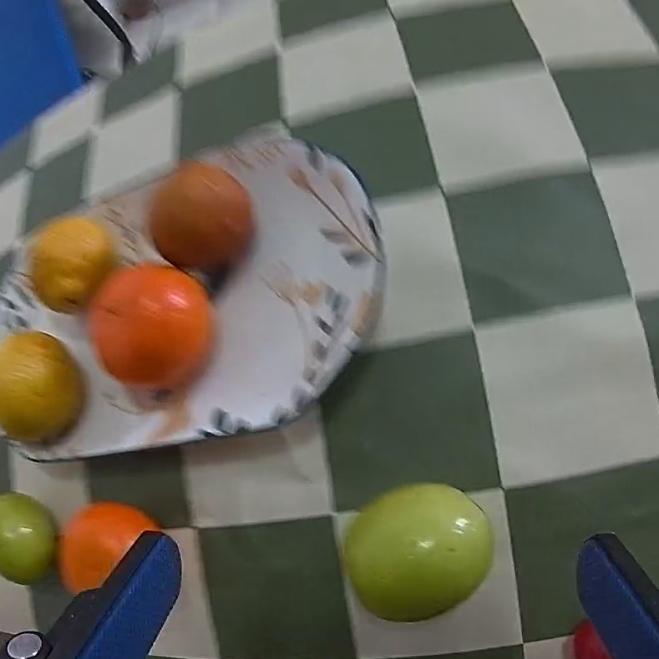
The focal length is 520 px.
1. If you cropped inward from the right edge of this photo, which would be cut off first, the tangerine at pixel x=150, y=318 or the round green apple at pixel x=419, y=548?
the round green apple
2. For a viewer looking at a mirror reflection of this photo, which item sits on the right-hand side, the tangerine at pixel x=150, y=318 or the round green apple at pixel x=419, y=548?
the tangerine
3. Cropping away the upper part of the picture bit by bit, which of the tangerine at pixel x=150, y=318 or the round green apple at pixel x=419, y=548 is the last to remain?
the round green apple
